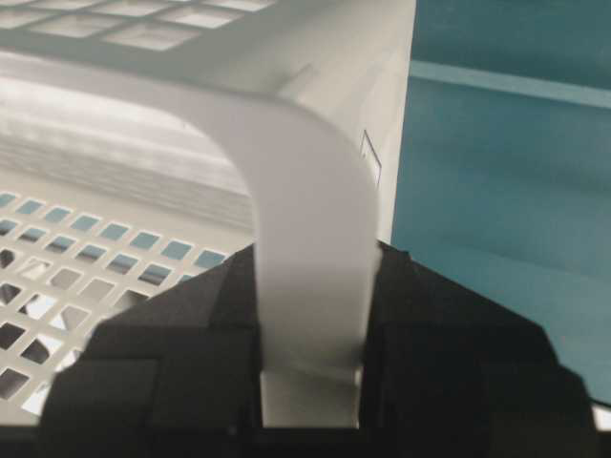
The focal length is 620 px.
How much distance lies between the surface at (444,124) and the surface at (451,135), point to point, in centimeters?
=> About 1.1 cm.
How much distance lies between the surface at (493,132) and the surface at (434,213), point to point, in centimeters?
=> About 8.9 cm.
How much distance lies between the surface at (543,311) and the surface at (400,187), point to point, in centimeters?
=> About 16.6 cm.
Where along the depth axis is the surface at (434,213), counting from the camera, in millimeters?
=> About 532 mm.
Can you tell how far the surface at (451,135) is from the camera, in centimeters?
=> About 49.1 cm.
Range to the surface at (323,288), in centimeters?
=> About 10.2 cm.
